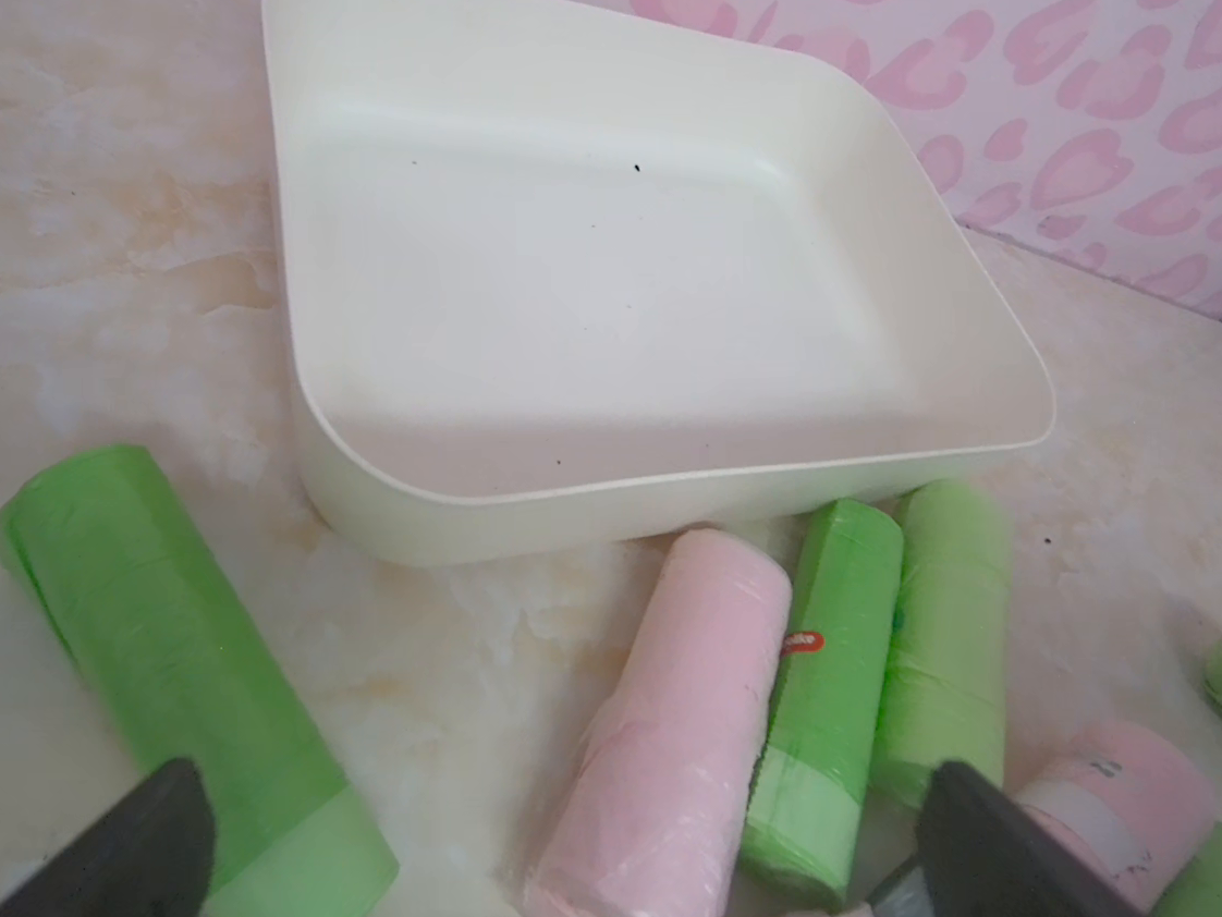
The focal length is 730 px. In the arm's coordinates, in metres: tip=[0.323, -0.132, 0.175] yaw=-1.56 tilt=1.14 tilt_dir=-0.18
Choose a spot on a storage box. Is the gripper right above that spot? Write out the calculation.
Storage box: at (615, 513)
Where the gripper would land: (375, 877)
Error right in the image ~ 0.068 m
Error up in the image ~ 0.105 m
Image right, in the arm's axes = (cos(yaw), sin(yaw)) = (cos(-1.56), sin(-1.56)) = (0.011, -1.000)
Image up, in the arm's axes = (-sin(yaw), cos(yaw)) = (1.000, 0.011)
Move = error right * image right + error up * image up = 0.068 * (0.011, -1.000) + 0.105 * (1.000, 0.011) = (0.106, -0.067) m
New position = tip + move = (0.323, -0.132) + (0.106, -0.067) = (0.429, -0.199) m
Length of the move = sqrt(0.106**2 + (-0.067)**2) = 0.125 m
Lined up (within 0.02 m)? 0.125 >= 0.02, so no
